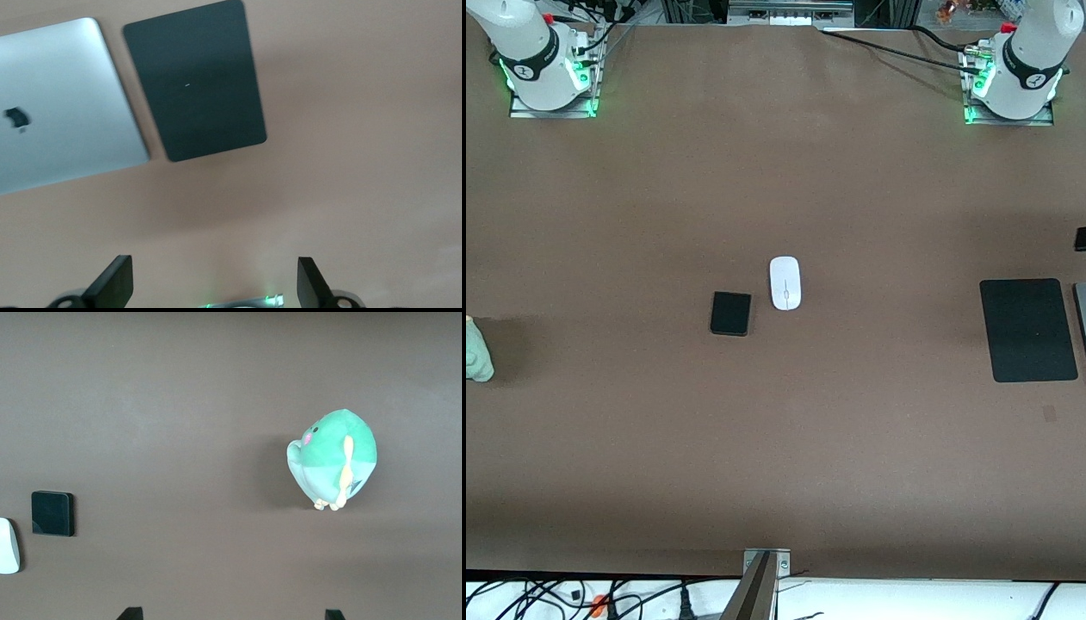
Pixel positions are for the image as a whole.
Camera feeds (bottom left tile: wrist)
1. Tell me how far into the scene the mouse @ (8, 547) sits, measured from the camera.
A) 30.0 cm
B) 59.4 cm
B)
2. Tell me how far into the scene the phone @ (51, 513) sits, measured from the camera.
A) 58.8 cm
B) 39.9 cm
A)
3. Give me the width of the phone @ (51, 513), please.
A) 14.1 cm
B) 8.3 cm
B)
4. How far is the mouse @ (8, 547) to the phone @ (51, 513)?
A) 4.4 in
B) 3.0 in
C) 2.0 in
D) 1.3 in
A)
